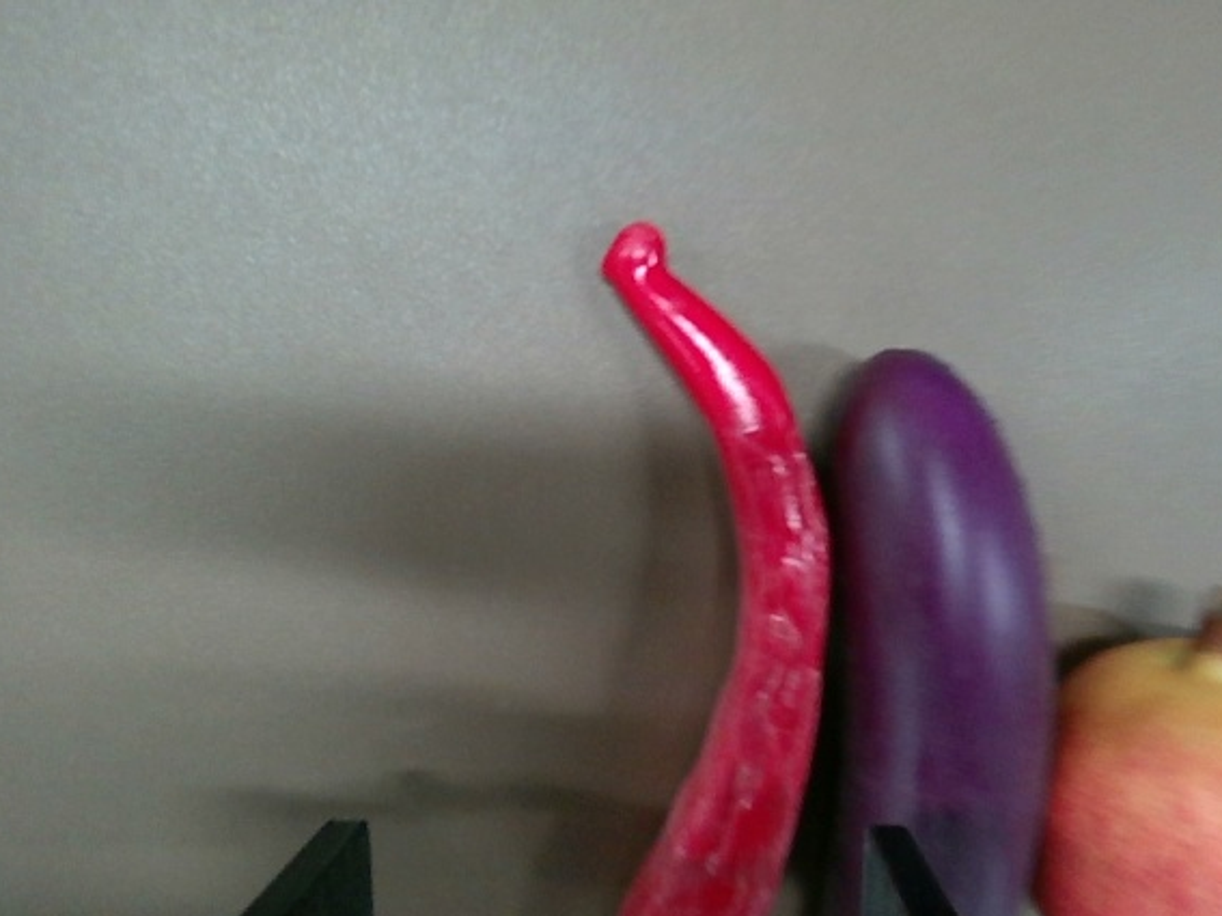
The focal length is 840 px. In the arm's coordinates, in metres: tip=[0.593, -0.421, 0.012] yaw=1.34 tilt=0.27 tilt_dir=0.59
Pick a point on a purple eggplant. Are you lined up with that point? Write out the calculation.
Purple eggplant: pixel (940, 695)
Going straight down, the gripper lands at: (609, 796)
Gap right in the image: about 0.058 m
Gap up in the image: about 0.031 m
Image right, in the arm's axes = (cos(yaw), sin(yaw)) = (cos(1.34), sin(1.34)) = (0.229, 0.973)
Image up, in the arm's axes = (-sin(yaw), cos(yaw)) = (-0.973, 0.229)
Move = gap right * image right + gap up * image up = 0.058 * (0.229, 0.973) + 0.031 * (-0.973, 0.229) = (-0.017, 0.064) m
New position = tip + move = (0.593, -0.421) + (-0.017, 0.064) = (0.576, -0.357) m
Length of the move = sqrt((-0.017)^2 + 0.064^2) = 0.066 m
Lined up (within 0.02 m)? 0.066 >= 0.02, so no
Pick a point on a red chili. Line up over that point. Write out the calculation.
Red chili: pixel (697, 906)
Going straight down, the gripper lands at: (609, 796)
Gap right in the image: about 0.013 m
Gap up in the image: about -0.011 m
Image right, in the arm's axes = (cos(yaw), sin(yaw)) = (cos(1.34), sin(1.34)) = (0.229, 0.973)
Image up, in the arm's axes = (-sin(yaw), cos(yaw)) = (-0.973, 0.229)
Move = gap right * image right + gap up * image up = 0.013 * (0.229, 0.973) + (-0.011) * (-0.973, 0.229) = (0.014, 0.010) m
New position = tip + move = (0.593, -0.421) + (0.014, 0.010) = (0.607, -0.411) m
Length of the move = sqrt(0.014^2 + 0.010^2) = 0.017 m
Already lined up (within 0.02 m)? 0.017 < 0.02, so yes
